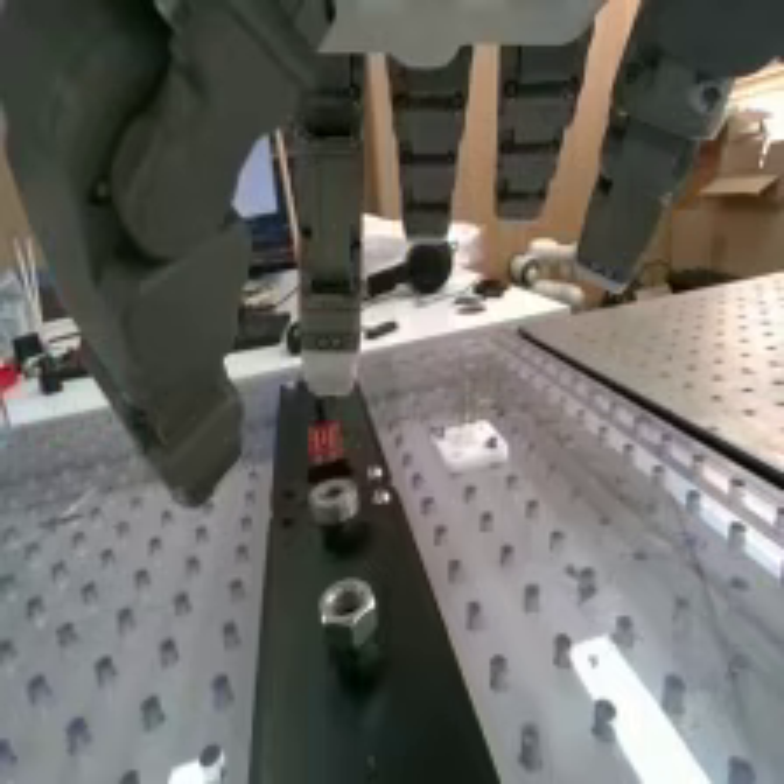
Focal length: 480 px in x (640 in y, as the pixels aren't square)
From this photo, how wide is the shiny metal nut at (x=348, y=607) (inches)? Looks like 0.8 inches.
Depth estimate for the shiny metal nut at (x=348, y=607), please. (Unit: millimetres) That's 171 millimetres.
